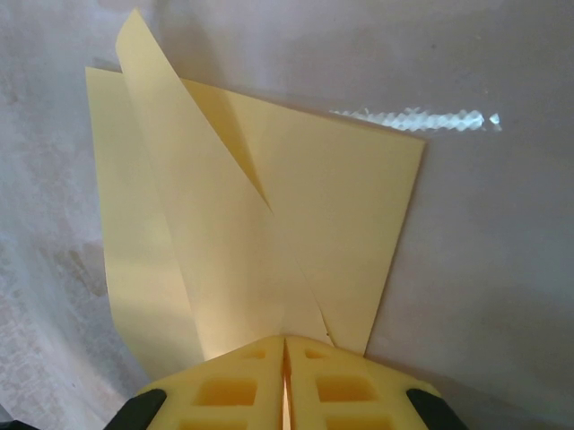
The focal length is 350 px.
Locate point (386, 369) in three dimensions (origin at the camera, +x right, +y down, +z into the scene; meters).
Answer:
(0.020, 0.030, 0.071)

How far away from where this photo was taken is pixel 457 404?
0.228 feet

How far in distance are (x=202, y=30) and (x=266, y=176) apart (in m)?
0.035

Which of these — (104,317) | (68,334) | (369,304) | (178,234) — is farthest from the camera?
(68,334)

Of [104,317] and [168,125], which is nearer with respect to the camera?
[168,125]

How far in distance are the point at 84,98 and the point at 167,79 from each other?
44 mm

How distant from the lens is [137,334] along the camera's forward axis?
0.140m

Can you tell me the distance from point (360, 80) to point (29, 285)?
0.762 ft

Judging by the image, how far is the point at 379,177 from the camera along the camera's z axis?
0.064 m

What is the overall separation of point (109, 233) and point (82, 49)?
6.0 cm

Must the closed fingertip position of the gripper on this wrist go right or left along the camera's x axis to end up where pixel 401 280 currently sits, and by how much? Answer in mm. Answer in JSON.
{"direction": "right", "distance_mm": 21}

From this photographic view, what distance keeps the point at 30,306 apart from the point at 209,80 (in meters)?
0.221

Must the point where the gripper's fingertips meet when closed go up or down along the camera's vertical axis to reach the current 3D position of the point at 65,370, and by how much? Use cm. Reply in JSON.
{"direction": "down", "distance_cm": 6.1}

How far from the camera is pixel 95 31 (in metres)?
0.097

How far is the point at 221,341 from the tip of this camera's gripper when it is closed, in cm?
2.4

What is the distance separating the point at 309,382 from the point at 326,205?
0.112 ft

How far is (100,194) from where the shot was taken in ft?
0.403

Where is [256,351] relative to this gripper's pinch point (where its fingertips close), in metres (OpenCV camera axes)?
(-0.008, -0.005, -0.013)

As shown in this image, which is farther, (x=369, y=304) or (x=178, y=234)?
(x=178, y=234)

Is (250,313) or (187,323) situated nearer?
(250,313)

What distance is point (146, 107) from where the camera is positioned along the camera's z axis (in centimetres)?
9.1

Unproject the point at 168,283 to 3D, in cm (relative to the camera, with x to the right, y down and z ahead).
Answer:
(-3.8, 2.1, 11.3)

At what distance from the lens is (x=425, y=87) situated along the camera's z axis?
5.5cm

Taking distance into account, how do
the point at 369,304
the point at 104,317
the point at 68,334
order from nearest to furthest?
the point at 369,304
the point at 104,317
the point at 68,334

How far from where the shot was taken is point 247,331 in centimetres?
9.6

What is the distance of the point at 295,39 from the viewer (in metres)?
0.064

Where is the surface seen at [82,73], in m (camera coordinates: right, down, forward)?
(-0.062, -0.044, 0.106)
